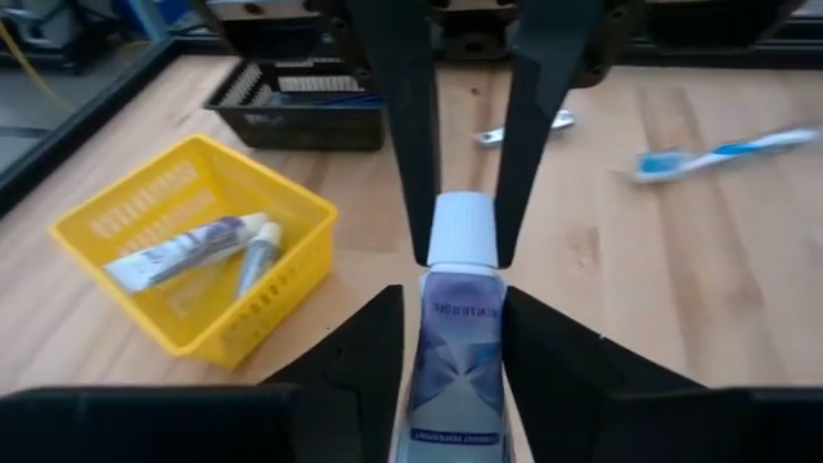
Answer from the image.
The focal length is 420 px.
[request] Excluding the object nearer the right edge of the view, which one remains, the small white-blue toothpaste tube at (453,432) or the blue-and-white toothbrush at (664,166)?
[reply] The small white-blue toothpaste tube.
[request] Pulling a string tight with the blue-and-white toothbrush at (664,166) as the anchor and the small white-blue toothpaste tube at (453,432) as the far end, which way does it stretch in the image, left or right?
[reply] Left.
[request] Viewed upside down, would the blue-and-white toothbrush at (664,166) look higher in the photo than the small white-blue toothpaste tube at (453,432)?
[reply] No.
